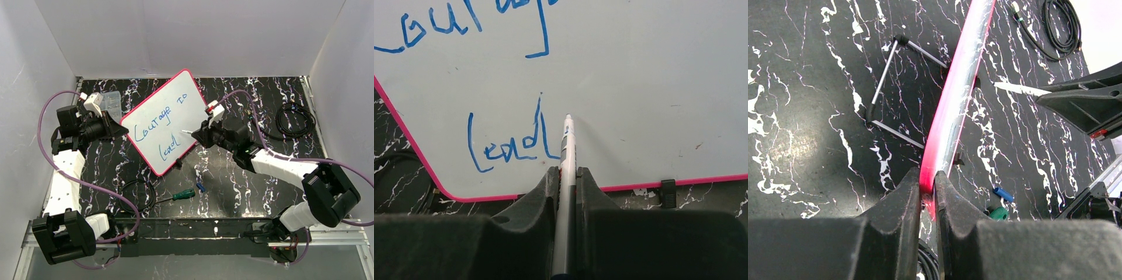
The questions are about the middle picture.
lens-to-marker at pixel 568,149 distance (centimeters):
15.6
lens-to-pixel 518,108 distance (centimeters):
23.0
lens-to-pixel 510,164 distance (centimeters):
26.5
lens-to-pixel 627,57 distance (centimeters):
19.1
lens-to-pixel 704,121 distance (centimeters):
20.5
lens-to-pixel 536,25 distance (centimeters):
19.2
